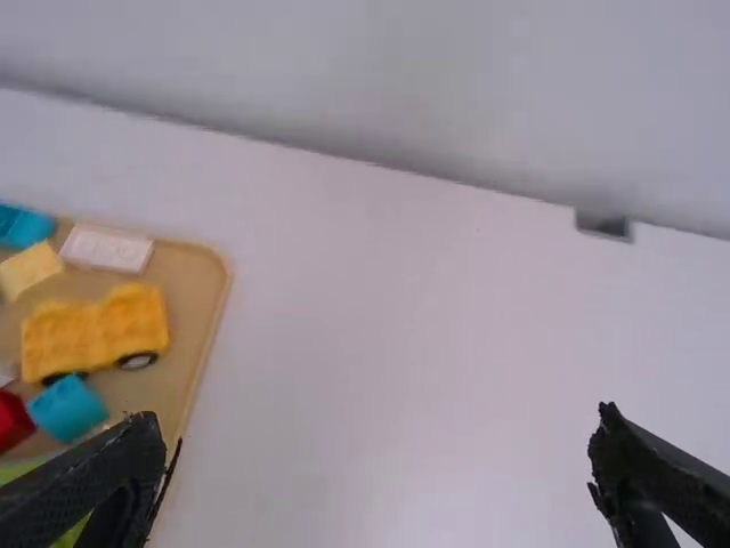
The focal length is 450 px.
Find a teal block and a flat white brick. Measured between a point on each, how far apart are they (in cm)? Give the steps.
Teal block: pixel (69, 408), depth: about 29.2 cm
Flat white brick: pixel (106, 248), depth: about 36.3 cm
Difference across the image: about 11.2 cm
Depth difference = 36.3 - 29.2 = 7.1 cm
Total distance = sqrt(difference across the image^2 + depth difference^2) = sqrt(11.2^2 + 7.1^2) = 13.3 cm
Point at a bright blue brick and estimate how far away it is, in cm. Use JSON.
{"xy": [22, 226], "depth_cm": 34.9}
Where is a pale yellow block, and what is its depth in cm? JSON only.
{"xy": [29, 271], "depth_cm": 33.4}
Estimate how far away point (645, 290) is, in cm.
44.5
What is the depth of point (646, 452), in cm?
7.7
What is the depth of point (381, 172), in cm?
45.7
